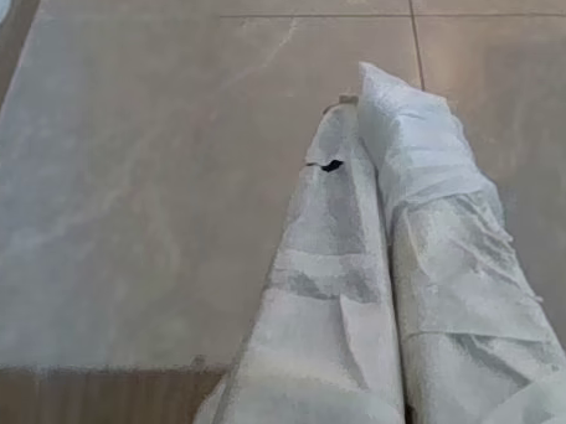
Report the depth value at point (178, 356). The distance between the lens and point (178, 356) is 89.0 cm.
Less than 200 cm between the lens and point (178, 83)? Yes
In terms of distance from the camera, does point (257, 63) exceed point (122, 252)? Yes
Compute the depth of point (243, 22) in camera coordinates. Point (243, 22) lies at roughly 125.5 cm from the camera.
